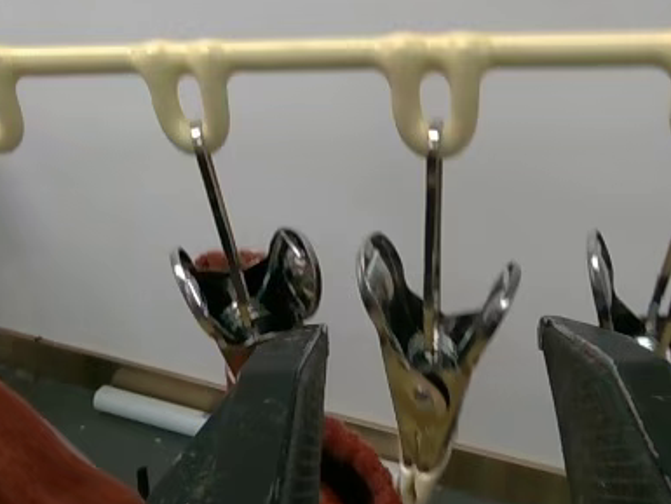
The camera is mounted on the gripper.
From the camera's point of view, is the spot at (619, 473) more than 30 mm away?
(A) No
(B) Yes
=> B
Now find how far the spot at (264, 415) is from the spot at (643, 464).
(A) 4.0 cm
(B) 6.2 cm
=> A
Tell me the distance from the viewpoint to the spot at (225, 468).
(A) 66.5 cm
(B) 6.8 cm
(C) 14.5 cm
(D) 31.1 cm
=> B
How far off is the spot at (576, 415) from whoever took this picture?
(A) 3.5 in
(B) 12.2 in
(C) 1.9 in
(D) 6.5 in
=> A
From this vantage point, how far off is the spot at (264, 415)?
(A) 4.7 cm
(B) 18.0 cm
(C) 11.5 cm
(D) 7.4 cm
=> D
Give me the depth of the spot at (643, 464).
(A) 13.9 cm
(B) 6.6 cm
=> B
